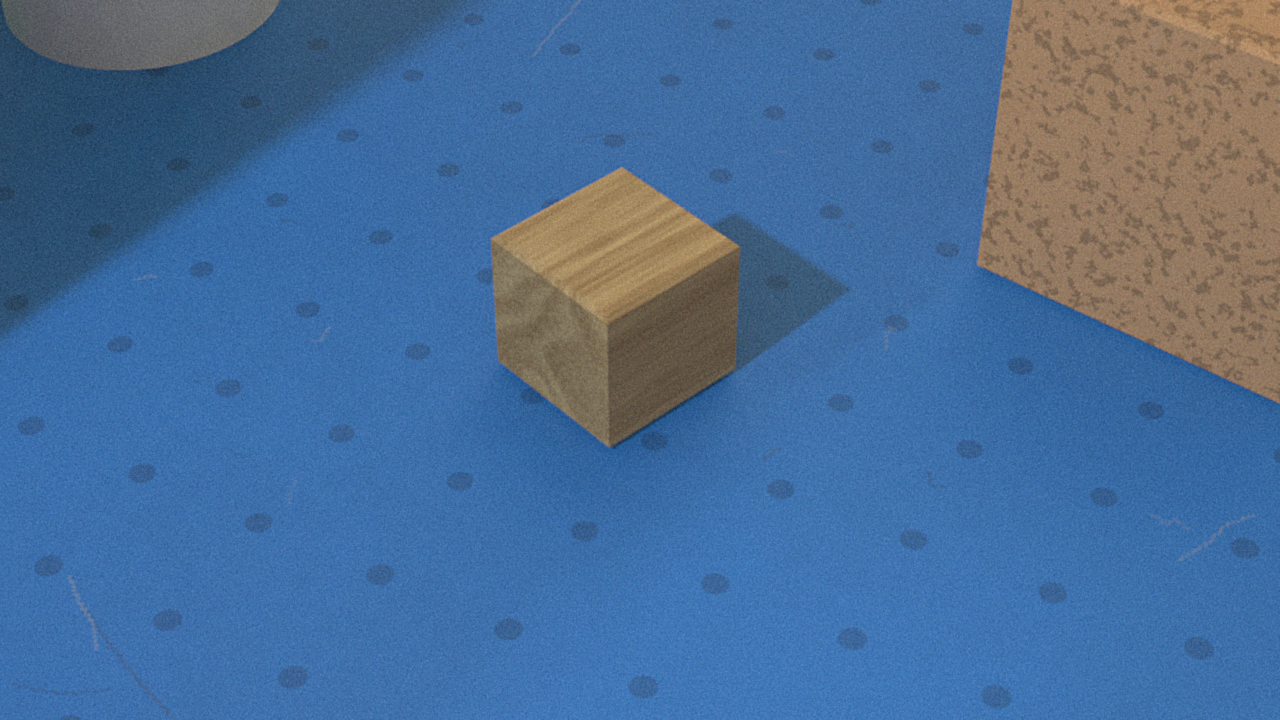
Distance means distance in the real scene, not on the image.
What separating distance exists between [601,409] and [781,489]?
0.028m

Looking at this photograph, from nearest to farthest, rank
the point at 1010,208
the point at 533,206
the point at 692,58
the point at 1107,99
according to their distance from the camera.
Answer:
1. the point at 1107,99
2. the point at 1010,208
3. the point at 533,206
4. the point at 692,58

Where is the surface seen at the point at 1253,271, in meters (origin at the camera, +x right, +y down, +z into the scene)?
(0.089, -0.013, 0.313)

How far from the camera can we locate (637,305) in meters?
0.303

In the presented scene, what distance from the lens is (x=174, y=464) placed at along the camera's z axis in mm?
315

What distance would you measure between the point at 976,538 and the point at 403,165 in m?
0.124

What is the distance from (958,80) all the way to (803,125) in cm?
3.2

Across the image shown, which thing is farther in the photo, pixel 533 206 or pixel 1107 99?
pixel 533 206

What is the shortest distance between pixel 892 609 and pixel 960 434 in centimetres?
3.7

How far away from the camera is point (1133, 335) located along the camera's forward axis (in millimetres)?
335

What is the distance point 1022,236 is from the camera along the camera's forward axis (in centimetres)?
33.8

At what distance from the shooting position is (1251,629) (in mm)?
292

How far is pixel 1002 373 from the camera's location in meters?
0.330

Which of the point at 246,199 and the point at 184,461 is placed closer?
the point at 184,461

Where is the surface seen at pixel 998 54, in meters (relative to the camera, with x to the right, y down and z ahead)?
(0.065, -0.056, 0.393)

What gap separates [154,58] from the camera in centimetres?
38.9

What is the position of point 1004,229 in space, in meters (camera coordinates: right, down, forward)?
(0.057, -0.021, 0.340)

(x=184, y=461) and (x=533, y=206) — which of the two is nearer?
(x=184, y=461)

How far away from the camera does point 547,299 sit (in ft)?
1.017

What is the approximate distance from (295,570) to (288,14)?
0.462 ft

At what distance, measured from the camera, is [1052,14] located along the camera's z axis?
1.020ft

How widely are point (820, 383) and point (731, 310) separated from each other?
0.019m

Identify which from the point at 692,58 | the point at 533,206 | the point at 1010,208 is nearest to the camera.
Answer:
the point at 1010,208
